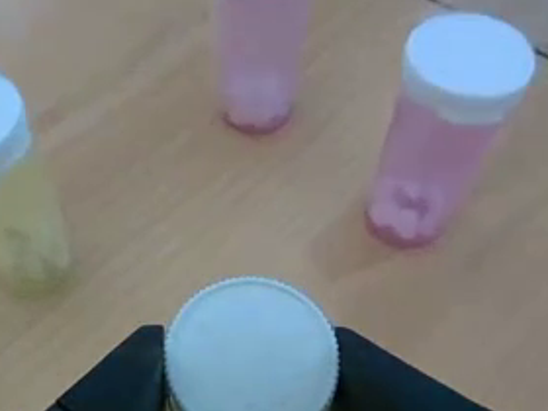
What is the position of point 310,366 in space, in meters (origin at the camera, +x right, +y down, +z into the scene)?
(0.005, 0.025, 0.097)

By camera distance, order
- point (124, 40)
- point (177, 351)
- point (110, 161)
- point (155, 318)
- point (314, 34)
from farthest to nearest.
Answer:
1. point (124, 40)
2. point (314, 34)
3. point (110, 161)
4. point (155, 318)
5. point (177, 351)

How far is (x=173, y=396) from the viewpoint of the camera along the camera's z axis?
95 millimetres

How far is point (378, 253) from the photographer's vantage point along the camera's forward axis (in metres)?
0.187

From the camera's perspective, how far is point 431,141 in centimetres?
15.4

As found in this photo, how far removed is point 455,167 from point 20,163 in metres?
0.102

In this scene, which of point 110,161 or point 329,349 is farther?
point 110,161

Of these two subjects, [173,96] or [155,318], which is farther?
[173,96]

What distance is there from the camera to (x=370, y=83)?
22.5 centimetres

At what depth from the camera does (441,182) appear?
0.167m

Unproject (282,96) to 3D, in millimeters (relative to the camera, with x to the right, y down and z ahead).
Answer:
(2, -34, 203)

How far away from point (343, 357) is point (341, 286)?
0.085 metres

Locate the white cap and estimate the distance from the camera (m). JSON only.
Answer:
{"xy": [249, 363], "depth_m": 0.097}

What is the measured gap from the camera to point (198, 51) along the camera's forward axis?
0.230 m

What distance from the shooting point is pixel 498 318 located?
0.177 m

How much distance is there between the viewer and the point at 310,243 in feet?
0.614

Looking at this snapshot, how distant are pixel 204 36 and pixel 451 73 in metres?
0.117

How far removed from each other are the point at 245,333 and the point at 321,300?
0.079 m
